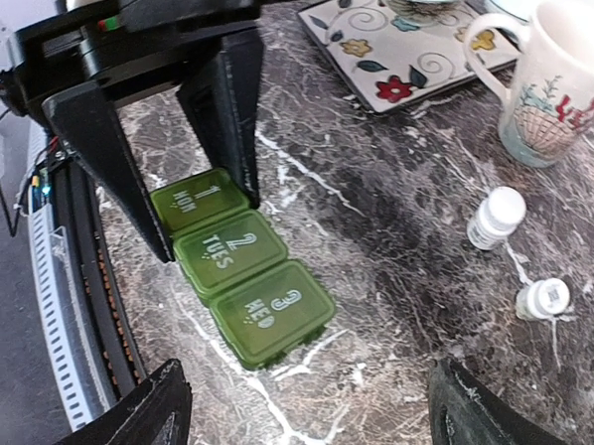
Looking at the image, does the flowered tile sit to the right of the end effector?
Answer: Yes.
Does the white patterned mug lie closer than 20 centimetres to the tips of the claw?
Answer: No.
Forward gap along the gripper's axis between gripper tips and the flowered tile, in centimeters? Just the number.
Answer: 31.5
wrist cam says up or down from the gripper's centerline for the flowered tile?
Answer: up
